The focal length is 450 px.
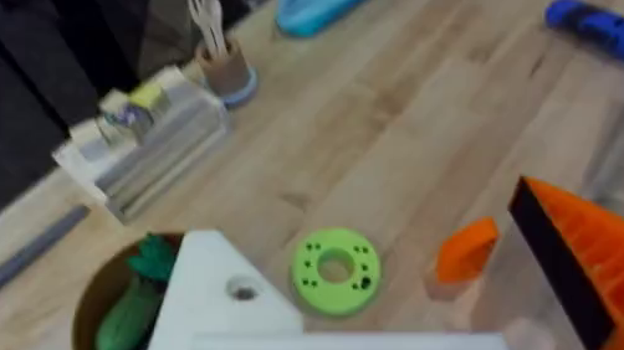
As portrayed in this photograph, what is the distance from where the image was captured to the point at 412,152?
549 mm

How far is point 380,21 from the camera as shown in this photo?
69.5 centimetres

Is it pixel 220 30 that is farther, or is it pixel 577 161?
pixel 220 30

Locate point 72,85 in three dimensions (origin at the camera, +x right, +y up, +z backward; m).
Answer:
(-1.081, 0.407, -2.015)

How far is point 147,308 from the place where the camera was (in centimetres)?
39.3

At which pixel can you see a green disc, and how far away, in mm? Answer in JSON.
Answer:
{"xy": [336, 271], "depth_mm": 467}

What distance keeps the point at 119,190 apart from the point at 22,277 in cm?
14.3

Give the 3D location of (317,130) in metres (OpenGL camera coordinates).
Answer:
(0.007, 0.057, -0.583)

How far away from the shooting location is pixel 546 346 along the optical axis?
1.339 feet

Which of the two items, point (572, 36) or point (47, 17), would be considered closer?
point (572, 36)

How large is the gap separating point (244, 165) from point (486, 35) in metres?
0.40

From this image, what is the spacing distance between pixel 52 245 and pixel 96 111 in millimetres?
1564

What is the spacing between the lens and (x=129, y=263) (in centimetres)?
38.1

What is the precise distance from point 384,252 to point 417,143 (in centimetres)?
15.3

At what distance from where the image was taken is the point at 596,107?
562 millimetres

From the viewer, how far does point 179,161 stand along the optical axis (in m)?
0.56

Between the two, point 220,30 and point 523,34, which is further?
point 523,34

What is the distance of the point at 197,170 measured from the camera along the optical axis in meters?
0.56

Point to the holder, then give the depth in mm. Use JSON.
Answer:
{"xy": [160, 157], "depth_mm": 551}
